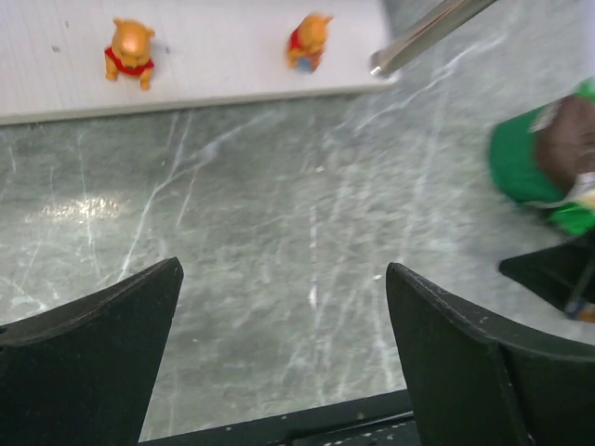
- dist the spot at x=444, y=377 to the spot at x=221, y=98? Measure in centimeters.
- around 27.3 cm
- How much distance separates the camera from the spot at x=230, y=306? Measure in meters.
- around 0.350 m
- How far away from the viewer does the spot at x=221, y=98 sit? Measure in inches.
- around 11.8 in
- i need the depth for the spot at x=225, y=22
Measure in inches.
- around 12.0 in
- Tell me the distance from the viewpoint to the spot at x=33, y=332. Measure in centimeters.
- around 7.5 cm
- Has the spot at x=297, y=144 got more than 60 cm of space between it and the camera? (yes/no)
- no
